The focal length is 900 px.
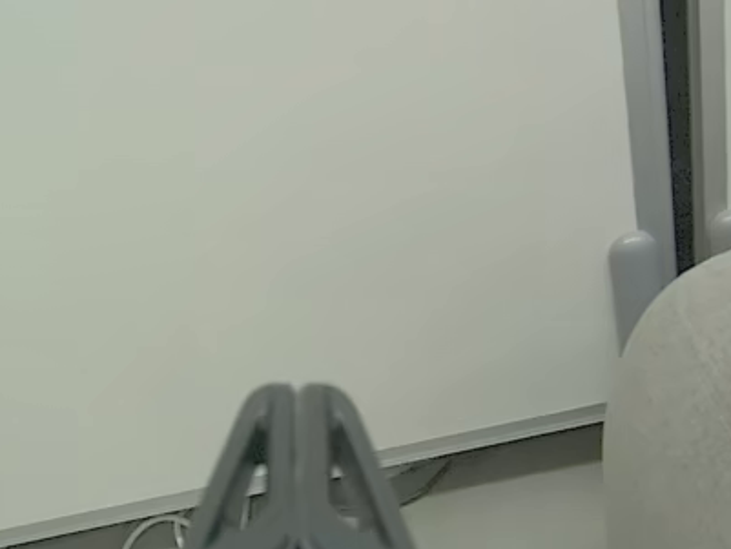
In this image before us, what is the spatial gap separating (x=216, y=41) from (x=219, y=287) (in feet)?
0.656

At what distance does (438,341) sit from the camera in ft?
2.589

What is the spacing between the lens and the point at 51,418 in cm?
79.7

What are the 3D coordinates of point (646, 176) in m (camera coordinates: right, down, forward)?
(0.222, -0.077, 0.741)

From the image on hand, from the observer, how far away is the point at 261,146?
0.707 metres

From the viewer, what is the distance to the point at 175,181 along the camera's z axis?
28.16 inches

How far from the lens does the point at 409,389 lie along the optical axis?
0.806 m

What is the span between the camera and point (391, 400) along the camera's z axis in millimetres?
810

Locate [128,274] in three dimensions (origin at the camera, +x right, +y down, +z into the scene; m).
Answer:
(-0.202, 0.000, 0.744)

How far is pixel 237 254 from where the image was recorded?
2.439 ft

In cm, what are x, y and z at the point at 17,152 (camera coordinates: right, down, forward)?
(-27.6, -9.6, 69.7)

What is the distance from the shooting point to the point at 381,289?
76.5cm

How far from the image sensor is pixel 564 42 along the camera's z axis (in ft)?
2.275
